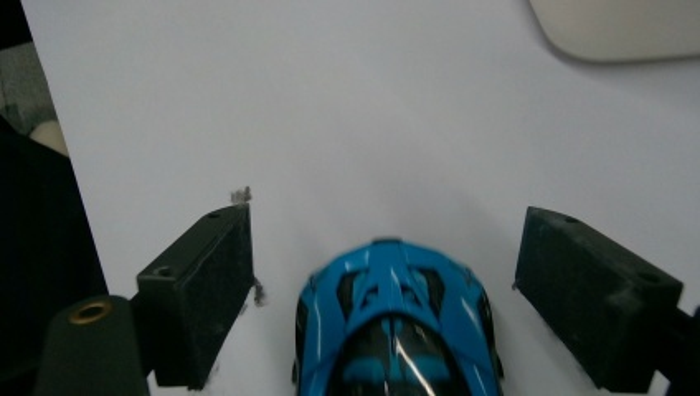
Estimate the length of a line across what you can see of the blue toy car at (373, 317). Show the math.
True span ≈ 6.5 cm
Edges: (296, 317), (491, 317)
Apparent span = 491 − 296 = 195 px
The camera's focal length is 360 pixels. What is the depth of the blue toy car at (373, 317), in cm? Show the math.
Distance = focal length × true span ÷ apparent span = 360 × 6.5 ÷ 195 = 12.0 cm
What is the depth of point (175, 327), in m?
0.065
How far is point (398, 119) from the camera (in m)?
0.191
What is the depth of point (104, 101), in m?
0.221
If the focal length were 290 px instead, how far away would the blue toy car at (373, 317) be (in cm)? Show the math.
Distance = focal length × true span ÷ apparent span = 290 × 6.5 ÷ 195 = 9.7 cm
